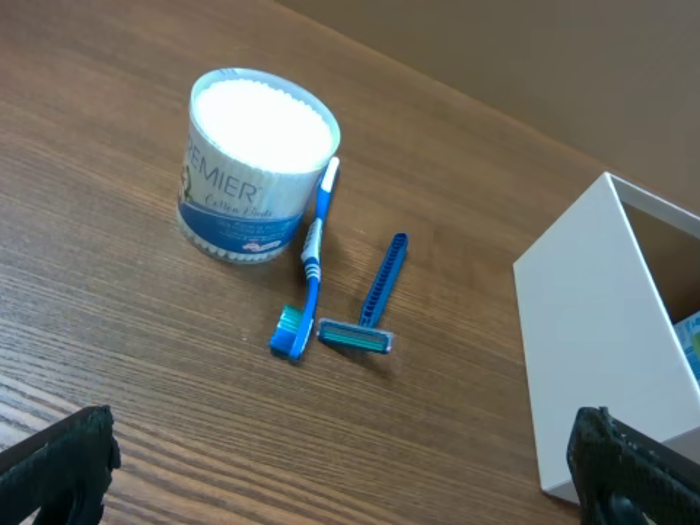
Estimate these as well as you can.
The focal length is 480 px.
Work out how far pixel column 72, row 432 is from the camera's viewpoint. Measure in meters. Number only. 0.081
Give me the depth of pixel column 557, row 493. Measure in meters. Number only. 0.258
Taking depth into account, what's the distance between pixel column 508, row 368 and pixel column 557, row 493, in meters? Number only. 0.079
